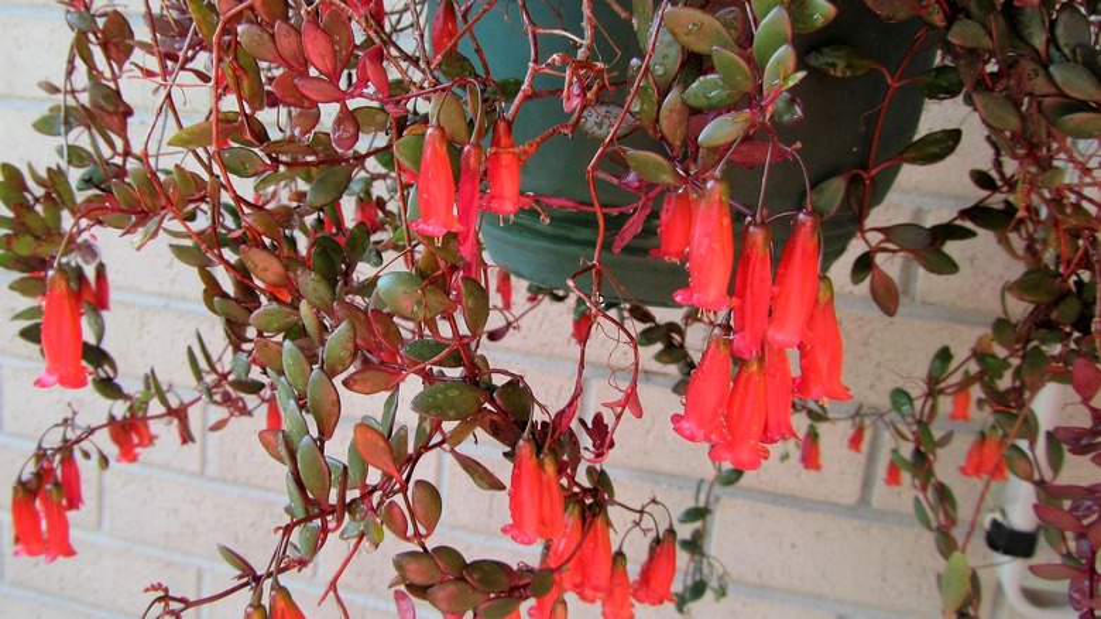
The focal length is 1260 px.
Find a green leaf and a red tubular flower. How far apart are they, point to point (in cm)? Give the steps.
Green leaf: pixel (449, 400), depth ≈ 27.8 cm
Red tubular flower: pixel (795, 281), depth ≈ 26.9 cm
Gap across the image ≈ 7.9 cm
Depth gap = 27.8 − 26.9 = 0.9 cm
Straight-line distance = √(gap across the image² + depth gap²) = √(7.9² + 0.9²) = 8.0 cm
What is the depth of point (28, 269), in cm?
38.8
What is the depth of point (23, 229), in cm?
36.8
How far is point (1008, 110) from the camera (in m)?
0.294
